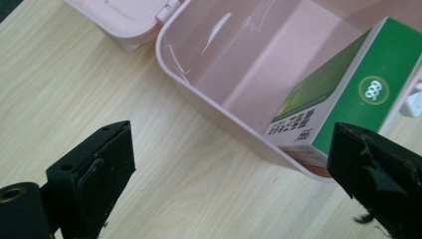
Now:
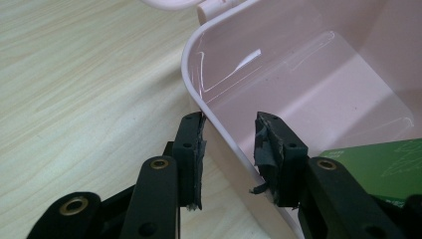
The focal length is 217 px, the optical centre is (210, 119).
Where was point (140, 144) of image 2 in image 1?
[156, 123]
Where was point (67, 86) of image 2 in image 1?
[87, 96]
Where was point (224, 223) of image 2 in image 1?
[234, 162]
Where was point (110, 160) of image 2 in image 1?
[138, 141]
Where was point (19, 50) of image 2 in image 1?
[43, 79]
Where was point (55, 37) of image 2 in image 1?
[65, 61]
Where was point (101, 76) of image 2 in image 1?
[110, 80]
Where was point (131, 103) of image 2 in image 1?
[139, 94]
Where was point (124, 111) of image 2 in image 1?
[136, 102]
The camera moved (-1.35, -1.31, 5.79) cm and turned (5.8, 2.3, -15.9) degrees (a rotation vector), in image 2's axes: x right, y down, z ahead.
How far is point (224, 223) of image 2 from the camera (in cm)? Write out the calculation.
In image 1: (234, 162)
Lens distortion: small
Corrected for the turn = (234, 162) rotated by (-5.8, -2.3, 15.9) degrees = (210, 189)
Disparity in y = 189 - 223 = -34 px
Pixels from centre = 189 - 119 = 70 px
Depth = (focal length * move down - pixels from centre * move ahead) / disparity = (217 * (-1.31) - 70 * 5.79) / (-34) = (-284.27 - 405.3) / (-34) = -689.57 / (-34) = 20.3 cm
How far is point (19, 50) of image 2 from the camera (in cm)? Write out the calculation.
In image 1: (43, 79)
Lens distortion: small
Corrected for the turn = (43, 79) rotated by (-5.8, -2.3, 15.9) degrees = (48, 55)
Disparity in x = 48 - 19 = 29 px
Pixels from centre = 48 - 210 = -162 px
Depth = (focal length * move right - pixels from centre * move ahead) / disparity = (217 * (-1.35) - (-162) * 5.79) / 29 = (-292.95 - (-937.98)) / 29 = 645.03 / 29 = 22.2 cm
